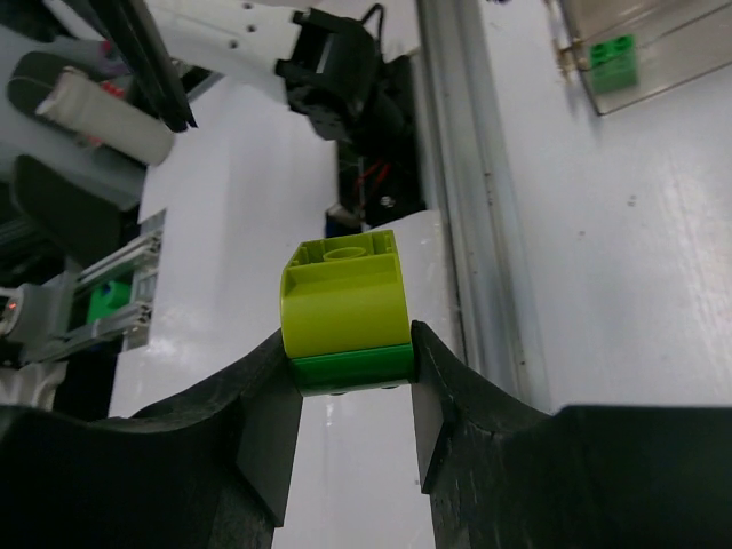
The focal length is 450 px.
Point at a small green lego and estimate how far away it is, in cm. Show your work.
Pixel: (613, 65)
Edge pixels: (610, 40), (616, 90)
Span in the image = √((616 - 610)² + (90 - 40)²) = 50 px
Actual span ≈ 3.8 cm
Distance from the camera = focal length × actual span / span in the image = 450 × 3.8 / 50 = 34.2 cm
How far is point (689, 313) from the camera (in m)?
0.284
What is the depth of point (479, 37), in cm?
46.4
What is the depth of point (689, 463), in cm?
3.1
